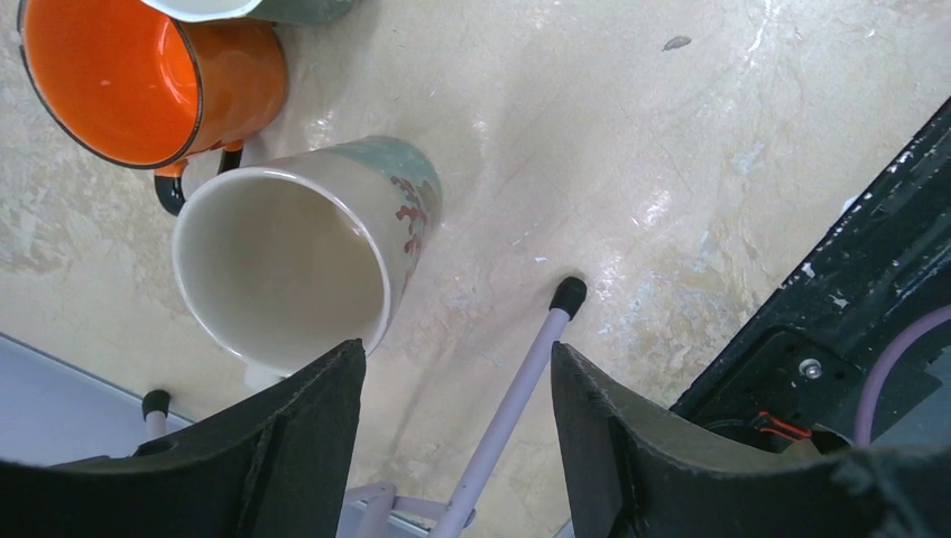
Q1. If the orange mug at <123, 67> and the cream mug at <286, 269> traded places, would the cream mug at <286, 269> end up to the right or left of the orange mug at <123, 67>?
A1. Left.

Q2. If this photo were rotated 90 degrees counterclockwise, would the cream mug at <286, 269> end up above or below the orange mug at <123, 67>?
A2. Above.

